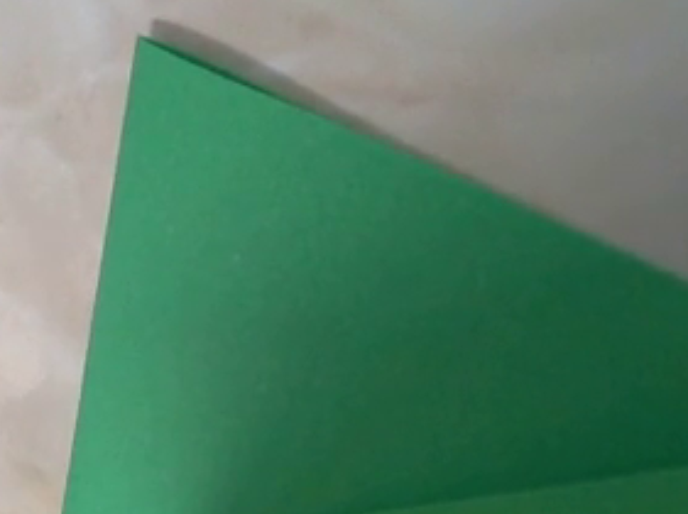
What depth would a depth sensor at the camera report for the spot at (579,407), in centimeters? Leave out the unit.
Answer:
6.4
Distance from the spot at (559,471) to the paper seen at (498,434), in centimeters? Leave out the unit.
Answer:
0.5
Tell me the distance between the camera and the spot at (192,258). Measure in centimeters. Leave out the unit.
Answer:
8.0
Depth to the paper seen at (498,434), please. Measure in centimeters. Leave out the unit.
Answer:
6.7
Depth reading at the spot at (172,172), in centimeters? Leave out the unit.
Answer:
7.9
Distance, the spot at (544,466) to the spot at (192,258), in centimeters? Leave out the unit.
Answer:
3.3
